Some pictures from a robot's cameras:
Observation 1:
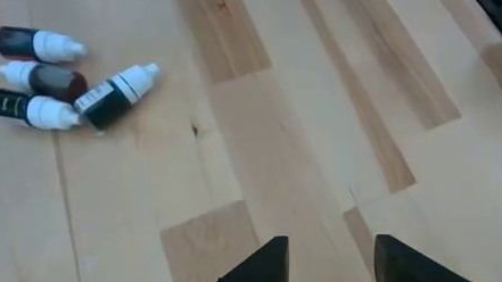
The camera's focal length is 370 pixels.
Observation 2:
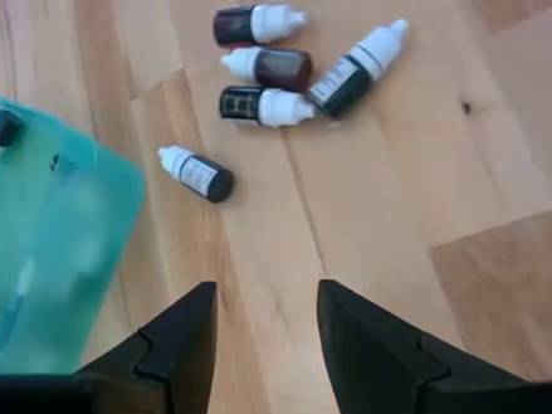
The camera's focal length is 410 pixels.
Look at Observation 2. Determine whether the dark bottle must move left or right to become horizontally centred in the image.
Right.
